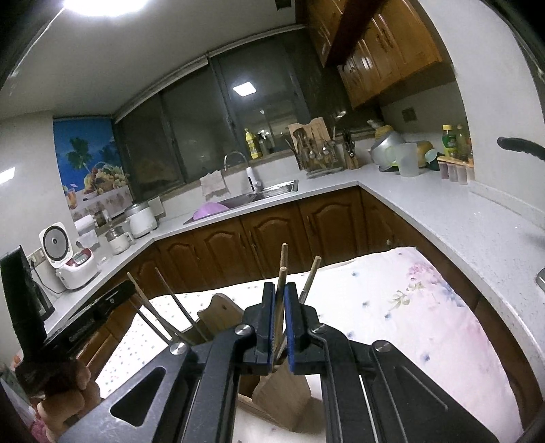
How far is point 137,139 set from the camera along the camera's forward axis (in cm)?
177.3

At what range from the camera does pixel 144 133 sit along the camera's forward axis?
5.740 feet

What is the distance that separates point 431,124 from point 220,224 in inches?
56.70

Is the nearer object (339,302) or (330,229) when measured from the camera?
(339,302)

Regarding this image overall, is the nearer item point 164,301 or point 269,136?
point 164,301

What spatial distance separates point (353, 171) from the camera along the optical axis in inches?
52.21

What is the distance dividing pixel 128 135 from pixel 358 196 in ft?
7.937

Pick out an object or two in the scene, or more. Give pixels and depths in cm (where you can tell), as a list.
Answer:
- rice cooker (64, 252)
- flowered tablecloth (425, 323): 25.3 cm
- wooden holder (282, 395): 16.0 cm

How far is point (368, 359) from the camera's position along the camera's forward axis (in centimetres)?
6.3

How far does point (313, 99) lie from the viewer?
151.3 cm

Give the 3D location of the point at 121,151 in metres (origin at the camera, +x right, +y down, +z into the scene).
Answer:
(-1.776, -0.938, 1.776)

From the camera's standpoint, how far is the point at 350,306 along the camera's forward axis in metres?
0.360

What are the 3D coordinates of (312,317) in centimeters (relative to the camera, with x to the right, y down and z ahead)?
(1.6, 3.8, 9.0)

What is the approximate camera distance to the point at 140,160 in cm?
185.9

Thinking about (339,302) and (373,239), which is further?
(373,239)

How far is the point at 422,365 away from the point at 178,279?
1600mm

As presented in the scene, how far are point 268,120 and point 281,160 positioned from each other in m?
0.427

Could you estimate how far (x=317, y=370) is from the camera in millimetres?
65
